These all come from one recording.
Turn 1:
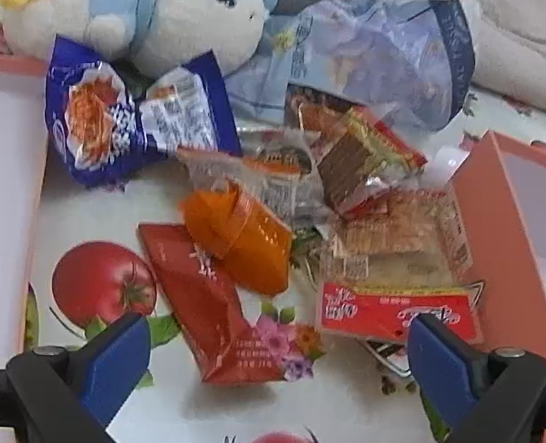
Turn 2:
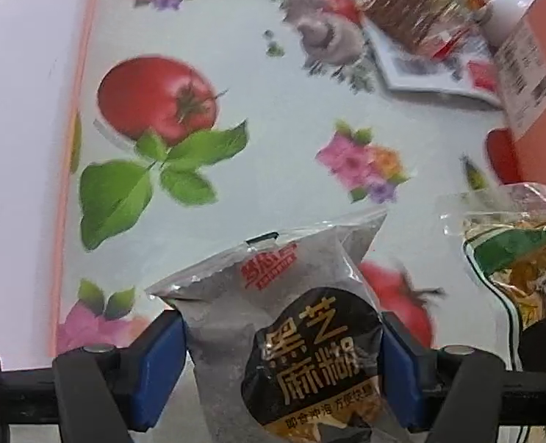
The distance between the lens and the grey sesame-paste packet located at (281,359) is 14.0 cm.
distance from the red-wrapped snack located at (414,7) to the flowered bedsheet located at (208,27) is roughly 16.1 cm
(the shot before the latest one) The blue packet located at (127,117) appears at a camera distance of 39.9 cm.
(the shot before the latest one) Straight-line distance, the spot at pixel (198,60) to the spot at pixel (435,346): 35.7 cm.
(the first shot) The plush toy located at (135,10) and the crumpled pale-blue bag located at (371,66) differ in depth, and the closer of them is the plush toy.
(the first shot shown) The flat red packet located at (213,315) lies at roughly 33.8 cm from the camera.
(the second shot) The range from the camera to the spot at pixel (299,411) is 13.8 cm.
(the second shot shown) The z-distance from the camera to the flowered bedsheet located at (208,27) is 34.1 cm.
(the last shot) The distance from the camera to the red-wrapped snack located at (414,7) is 38.7 cm.
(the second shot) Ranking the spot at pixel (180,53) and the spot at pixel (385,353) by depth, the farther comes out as the spot at pixel (180,53).
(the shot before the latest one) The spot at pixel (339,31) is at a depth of 49.2 cm.
